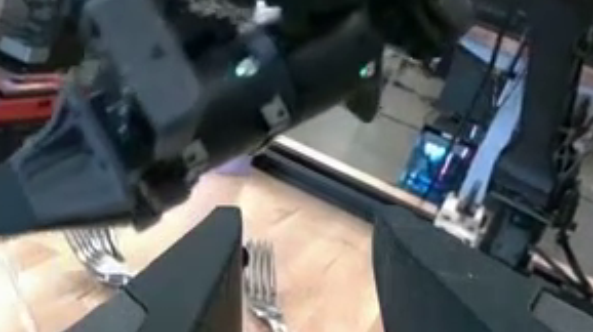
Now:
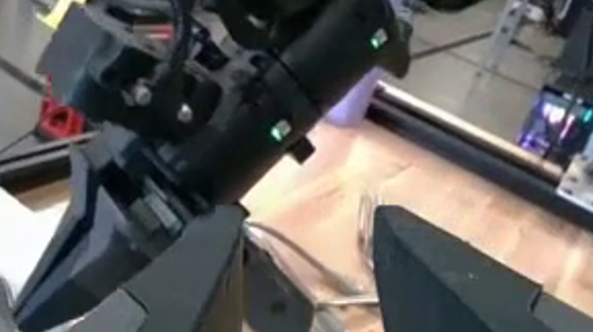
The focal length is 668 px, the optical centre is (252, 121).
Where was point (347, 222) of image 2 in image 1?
hidden
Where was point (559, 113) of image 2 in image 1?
[439, 151]
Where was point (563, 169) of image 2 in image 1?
[437, 207]
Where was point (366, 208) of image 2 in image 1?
[253, 255]
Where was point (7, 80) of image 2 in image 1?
out of view
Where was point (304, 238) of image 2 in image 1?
hidden
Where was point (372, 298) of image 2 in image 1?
out of view
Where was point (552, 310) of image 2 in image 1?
on the gripper
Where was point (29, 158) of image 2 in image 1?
out of view
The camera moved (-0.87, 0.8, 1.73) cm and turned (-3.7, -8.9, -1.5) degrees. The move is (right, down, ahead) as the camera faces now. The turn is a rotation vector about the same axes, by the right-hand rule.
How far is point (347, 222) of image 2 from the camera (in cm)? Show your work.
Match in image 1: hidden, so can't triangulate
Depth: about 56.5 cm
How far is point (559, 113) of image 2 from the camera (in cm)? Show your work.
Match in image 1: (439, 151)
Lens distortion: small
Corrected for the turn = (439, 151) rotated by (3.7, 8.9, 1.5) degrees = (556, 115)
Disparity in x = 556 - 559 = -3 px, too small to triangulate
Depth: about 253.3 cm
